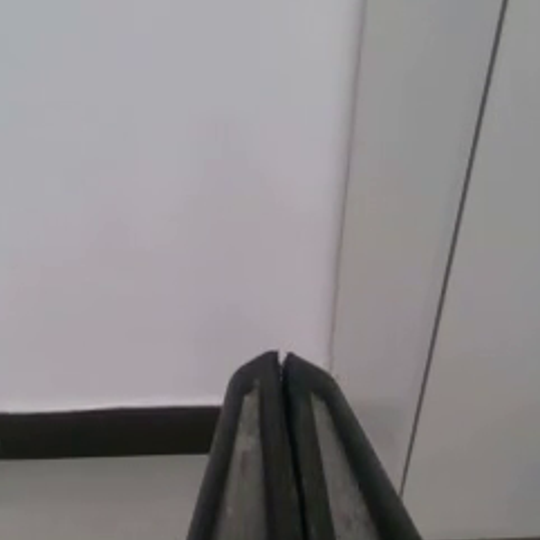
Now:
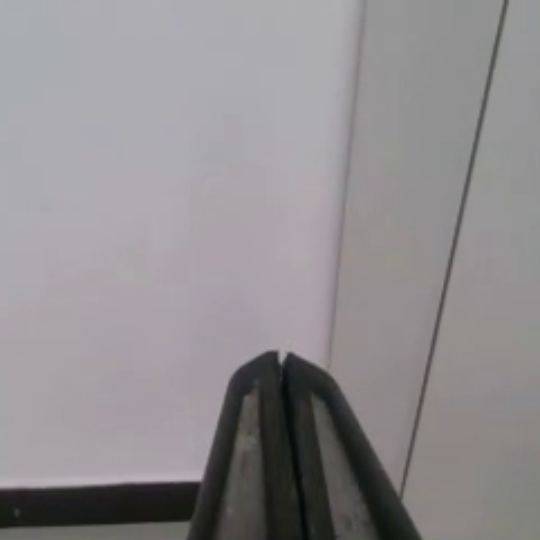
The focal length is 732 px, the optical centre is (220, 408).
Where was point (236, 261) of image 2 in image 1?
[237, 137]
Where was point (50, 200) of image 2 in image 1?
[28, 60]
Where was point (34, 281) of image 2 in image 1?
[12, 160]
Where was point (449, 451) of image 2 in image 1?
[487, 305]
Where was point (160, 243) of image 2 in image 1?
[152, 114]
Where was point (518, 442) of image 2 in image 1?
out of view
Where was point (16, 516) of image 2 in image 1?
out of view
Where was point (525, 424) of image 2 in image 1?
out of view
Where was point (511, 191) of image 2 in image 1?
out of view
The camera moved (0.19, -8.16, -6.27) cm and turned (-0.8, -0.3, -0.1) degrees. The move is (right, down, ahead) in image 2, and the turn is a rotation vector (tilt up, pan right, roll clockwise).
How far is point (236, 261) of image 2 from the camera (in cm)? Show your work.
Same point in image 1: (237, 137)
Lens distortion: small
Without the rotation = (237, 137) rotated by (0.8, 0.3, 0.1) degrees = (241, 125)
Disparity in y = 125 - 261 = -136 px
Pixels from centre = 125 - 408 = -283 px
Depth = (focal length · move down - pixels from centre · move ahead) / disparity = (732 · (-8.16) - (-283) · (-6.27)) / (-136) = (-5973.12 - 1774.41) / (-136) = -7747.53 / (-136) = 57.0 cm
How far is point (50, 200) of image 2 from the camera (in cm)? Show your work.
Same point in image 1: (28, 60)
Lens distortion: small
Without the rotation = (28, 60) rotated by (0.8, 0.3, 0.1) degrees = (31, 48)
Disparity in y = 48 - 200 = -152 px
Pixels from centre = 48 - 408 = -360 px
Depth = (focal length · move down - pixels from centre · move ahead) / disparity = (732 · (-8.16) - (-360) · (-6.27)) / (-152) = (-5973.12 - 2257.2) / (-152) = -8230.32 / (-152) = 54.1 cm
